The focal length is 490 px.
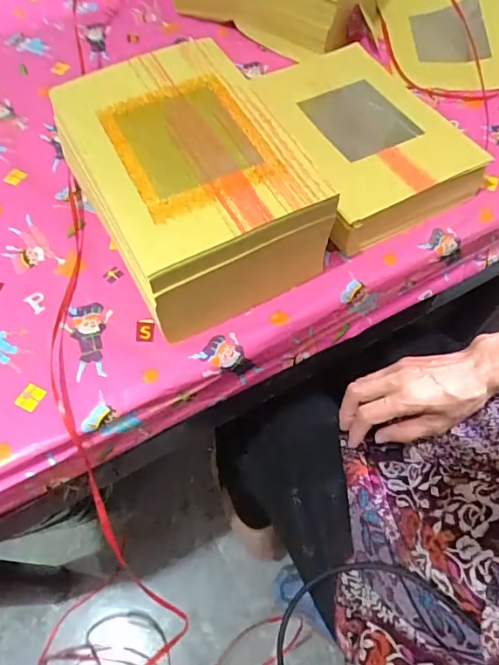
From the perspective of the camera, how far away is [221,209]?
368 mm

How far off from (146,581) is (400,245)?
2.917ft

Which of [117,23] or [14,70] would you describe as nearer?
[14,70]

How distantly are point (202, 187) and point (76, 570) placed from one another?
0.95 metres

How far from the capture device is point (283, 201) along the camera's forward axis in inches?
14.70

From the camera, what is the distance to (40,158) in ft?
1.79

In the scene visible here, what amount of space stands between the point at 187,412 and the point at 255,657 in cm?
73.8

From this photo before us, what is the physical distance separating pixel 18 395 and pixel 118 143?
0.731 feet

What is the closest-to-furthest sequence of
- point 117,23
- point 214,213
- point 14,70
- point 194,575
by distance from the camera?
point 214,213 → point 14,70 → point 117,23 → point 194,575

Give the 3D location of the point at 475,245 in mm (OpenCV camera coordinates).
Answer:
(228, -88, 495)

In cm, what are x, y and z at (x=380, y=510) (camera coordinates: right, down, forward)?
(12.1, 16.4, 45.3)

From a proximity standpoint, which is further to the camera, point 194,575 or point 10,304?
point 194,575

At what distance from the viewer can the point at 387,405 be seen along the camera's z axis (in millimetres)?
440

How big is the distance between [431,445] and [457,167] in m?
0.27

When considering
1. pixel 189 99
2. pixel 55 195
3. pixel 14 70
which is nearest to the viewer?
pixel 189 99

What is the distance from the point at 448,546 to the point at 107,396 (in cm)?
29.9

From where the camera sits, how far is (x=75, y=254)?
0.47 meters

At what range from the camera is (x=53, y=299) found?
44.8 centimetres

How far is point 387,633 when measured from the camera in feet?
1.33

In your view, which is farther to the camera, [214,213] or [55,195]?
[55,195]

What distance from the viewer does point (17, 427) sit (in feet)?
1.28

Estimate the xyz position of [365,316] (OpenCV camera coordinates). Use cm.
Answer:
(11.6, -1.6, 49.1)

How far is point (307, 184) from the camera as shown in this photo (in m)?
0.38
